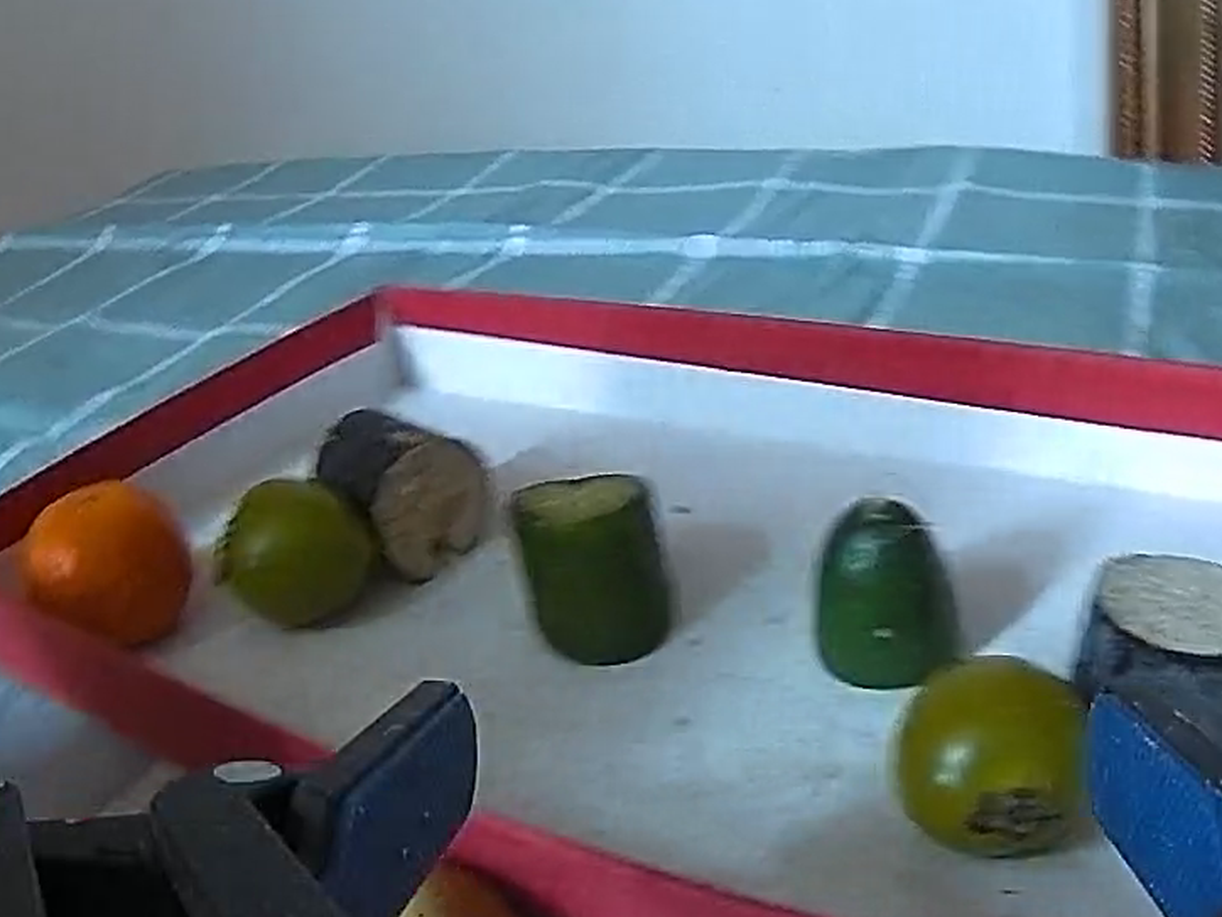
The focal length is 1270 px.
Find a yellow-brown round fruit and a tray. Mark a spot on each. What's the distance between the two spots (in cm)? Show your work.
Yellow-brown round fruit: at (986, 759), depth: about 19.2 cm
Tray: at (696, 813), depth: about 22.2 cm
Gap in the image plane: about 5.1 cm
Depth gap = 22.2 - 19.2 = 3.0 cm
Straight-line distance = sqrt(gap in the image plane^2 + depth gap^2) = sqrt(5.1^2 + 3.0^2) = 5.9 cm
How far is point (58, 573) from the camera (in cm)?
25.4
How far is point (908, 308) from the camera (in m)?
0.449
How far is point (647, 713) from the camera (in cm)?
24.8
